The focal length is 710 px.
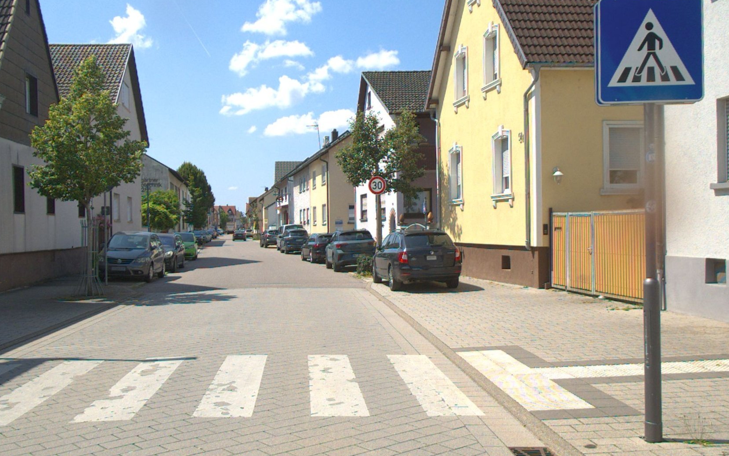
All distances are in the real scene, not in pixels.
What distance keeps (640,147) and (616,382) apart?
1191cm

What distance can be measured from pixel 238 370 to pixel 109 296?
11222 mm

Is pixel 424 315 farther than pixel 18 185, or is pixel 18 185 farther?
pixel 18 185

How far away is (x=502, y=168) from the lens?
19.7 meters

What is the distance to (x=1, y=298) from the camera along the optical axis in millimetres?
17575

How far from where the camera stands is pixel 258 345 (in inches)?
383

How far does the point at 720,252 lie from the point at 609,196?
20.8 feet

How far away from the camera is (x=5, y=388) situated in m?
7.44

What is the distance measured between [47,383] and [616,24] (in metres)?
6.54

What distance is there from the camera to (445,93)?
2385cm

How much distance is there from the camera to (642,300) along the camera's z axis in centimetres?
1358

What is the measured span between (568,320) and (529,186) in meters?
6.45

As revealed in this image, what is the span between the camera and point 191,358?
8792 millimetres

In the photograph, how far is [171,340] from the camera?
10393mm

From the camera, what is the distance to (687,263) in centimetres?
1205

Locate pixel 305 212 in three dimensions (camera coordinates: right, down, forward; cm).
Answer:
(-501, -126, 6062)

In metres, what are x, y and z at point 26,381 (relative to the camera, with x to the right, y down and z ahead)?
(-3.80, 1.64, 7.91)

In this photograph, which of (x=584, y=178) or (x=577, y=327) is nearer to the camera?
(x=577, y=327)

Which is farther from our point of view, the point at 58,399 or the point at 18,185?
the point at 18,185

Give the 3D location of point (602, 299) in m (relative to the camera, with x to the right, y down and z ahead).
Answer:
(4.85, 1.39, 14.52)

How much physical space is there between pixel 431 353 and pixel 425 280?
8370 millimetres

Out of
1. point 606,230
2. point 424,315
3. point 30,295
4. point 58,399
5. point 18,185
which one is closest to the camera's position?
point 58,399

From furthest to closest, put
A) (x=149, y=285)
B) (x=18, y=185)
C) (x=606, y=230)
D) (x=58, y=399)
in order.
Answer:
(x=149, y=285) → (x=18, y=185) → (x=606, y=230) → (x=58, y=399)
